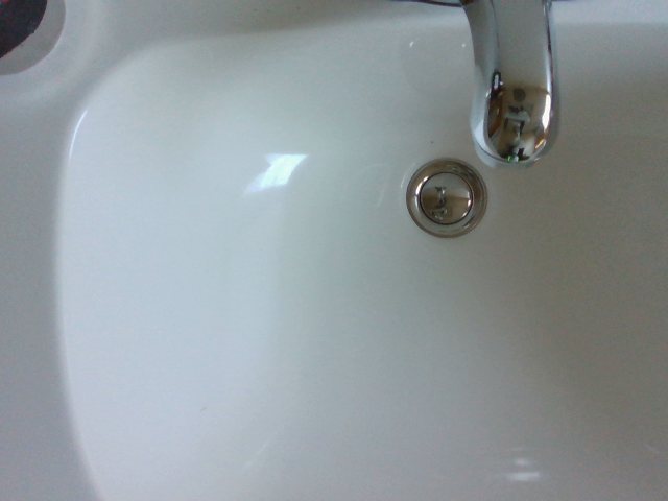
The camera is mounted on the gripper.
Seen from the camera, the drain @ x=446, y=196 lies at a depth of 43.6 centimeters.
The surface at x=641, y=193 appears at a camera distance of 41.6 centimeters.
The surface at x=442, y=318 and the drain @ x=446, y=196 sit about 8.4 centimeters from each other.
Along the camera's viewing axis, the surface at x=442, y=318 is 43.2 centimeters out.
